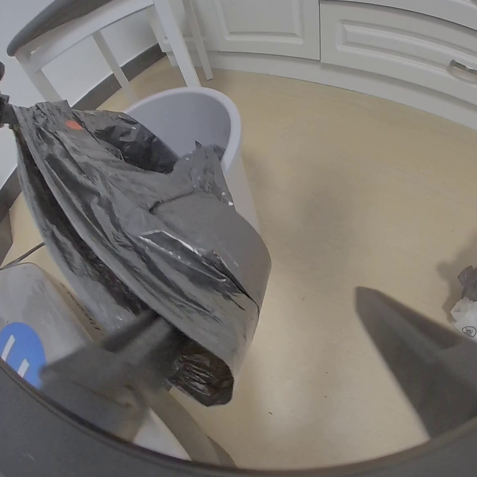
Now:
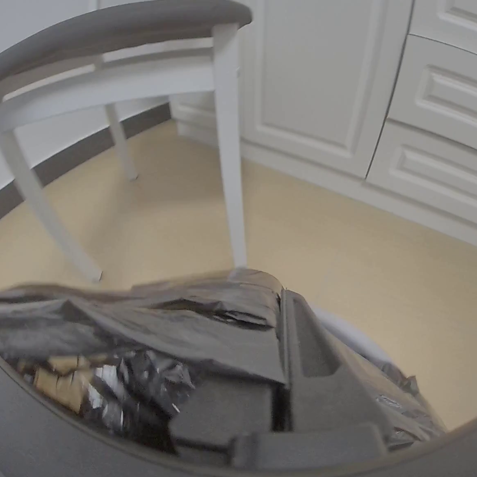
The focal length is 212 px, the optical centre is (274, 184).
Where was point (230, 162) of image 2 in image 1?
[176, 46]
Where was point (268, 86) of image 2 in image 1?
[225, 1]
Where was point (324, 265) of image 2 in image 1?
[280, 129]
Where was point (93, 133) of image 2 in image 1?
[102, 81]
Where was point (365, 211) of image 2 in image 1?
[326, 90]
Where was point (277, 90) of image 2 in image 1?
[232, 2]
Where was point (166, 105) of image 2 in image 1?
[156, 45]
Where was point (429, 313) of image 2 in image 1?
[376, 163]
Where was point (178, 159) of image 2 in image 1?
[171, 83]
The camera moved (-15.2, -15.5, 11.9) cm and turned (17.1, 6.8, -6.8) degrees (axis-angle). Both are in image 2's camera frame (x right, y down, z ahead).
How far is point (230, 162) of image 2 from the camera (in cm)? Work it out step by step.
Same point in image 1: (176, 46)
Lens distortion: too large to triangulate
Estimated depth ~ 27.3 cm
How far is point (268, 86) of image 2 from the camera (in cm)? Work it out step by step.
Same point in image 1: (225, 1)
Lens distortion: too large to triangulate
Estimated depth ~ 55.2 cm
